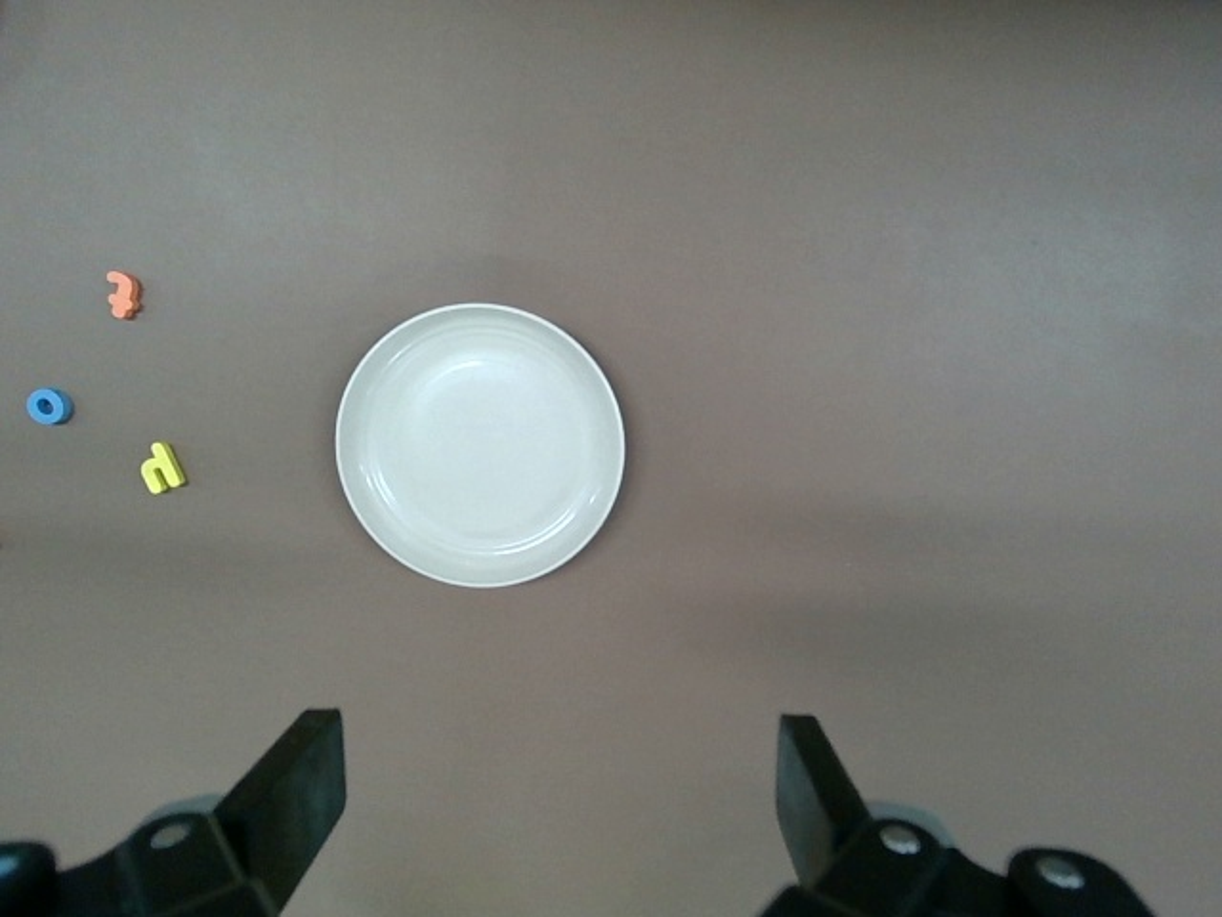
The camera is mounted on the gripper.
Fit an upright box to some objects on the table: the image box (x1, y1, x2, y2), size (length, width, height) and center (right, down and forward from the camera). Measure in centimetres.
white plate: [336, 304, 624, 586], [19.6, 19.5, 1.8], [-9.1, -0.7, 52.5] cm

